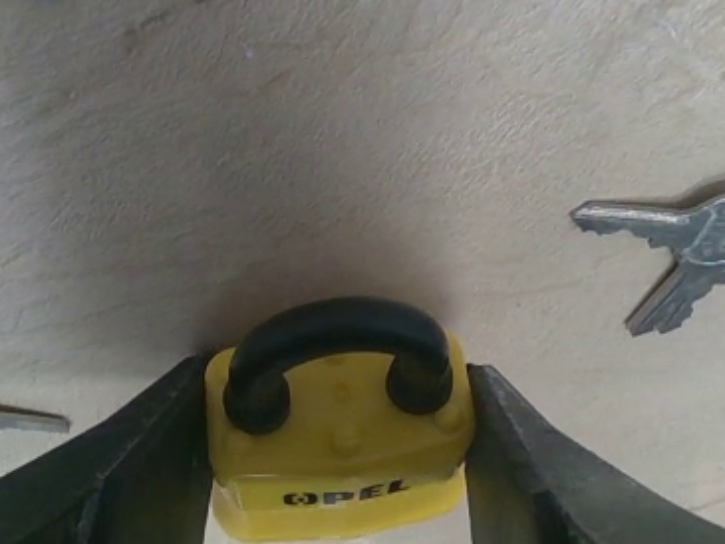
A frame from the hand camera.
How far ahead of the fingertips is the thin metal key at x=704, y=237, measured along the gripper's pointing direction, in cm?
2 cm

Quick one: lateral offset from the jaws to the thin metal key at x=704, y=237, in cm?
7 cm to the right

Could you estimate how far the yellow padlock is from the camera, in cm?
13 cm

